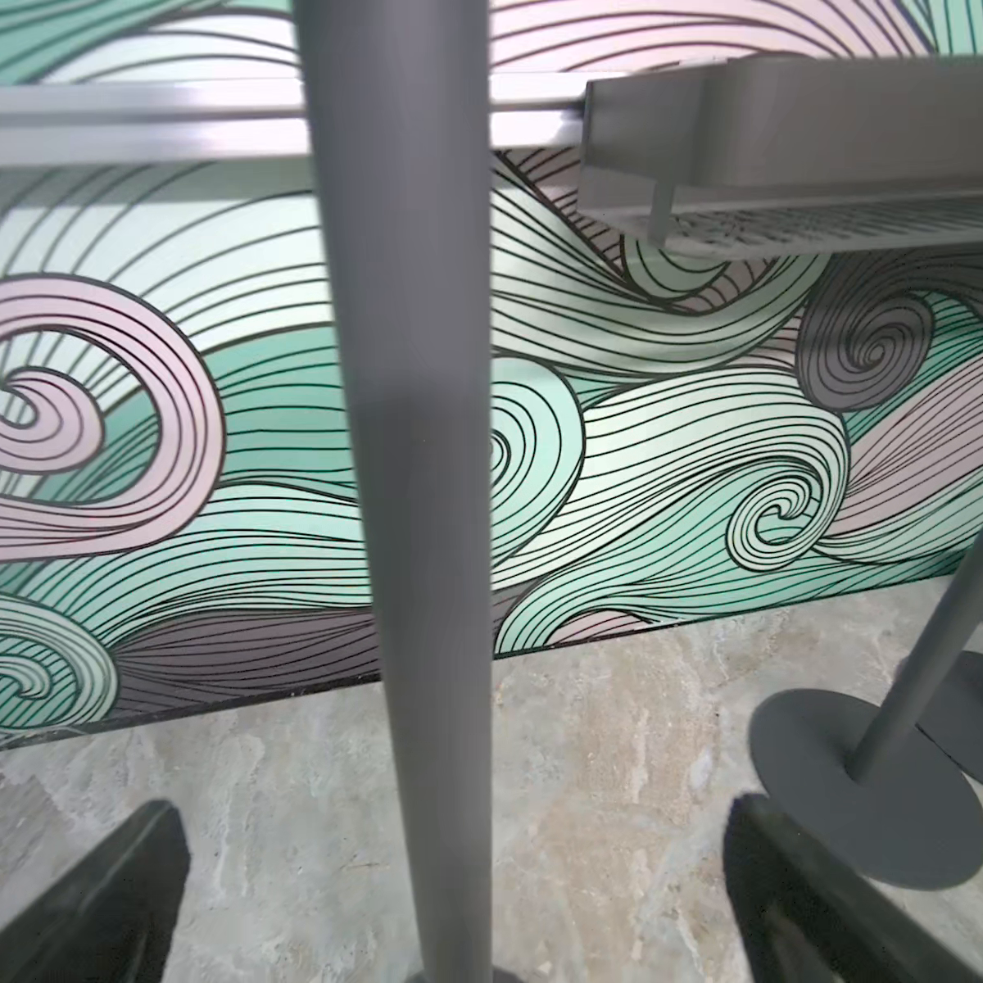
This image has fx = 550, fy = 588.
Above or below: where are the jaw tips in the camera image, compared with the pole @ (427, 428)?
In the camera image, the jaw tips are below the pole @ (427, 428).
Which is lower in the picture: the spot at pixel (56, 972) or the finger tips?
The spot at pixel (56, 972) is lower in the picture.
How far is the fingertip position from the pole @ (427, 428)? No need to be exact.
My estimate: 6 centimeters.
